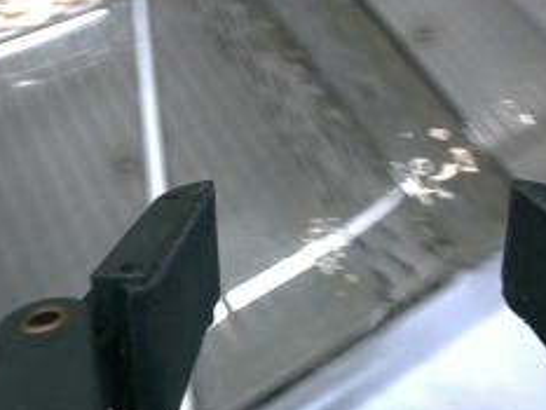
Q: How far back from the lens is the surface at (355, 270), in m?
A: About 0.237 m.
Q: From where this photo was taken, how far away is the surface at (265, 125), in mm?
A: About 264 mm.
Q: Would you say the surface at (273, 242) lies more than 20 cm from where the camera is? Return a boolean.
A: True
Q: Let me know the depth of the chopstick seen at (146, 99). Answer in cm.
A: About 26.8 cm.
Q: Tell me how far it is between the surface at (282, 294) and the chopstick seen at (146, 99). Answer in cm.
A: About 12.3 cm.
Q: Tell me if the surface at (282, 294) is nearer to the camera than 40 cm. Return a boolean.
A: True
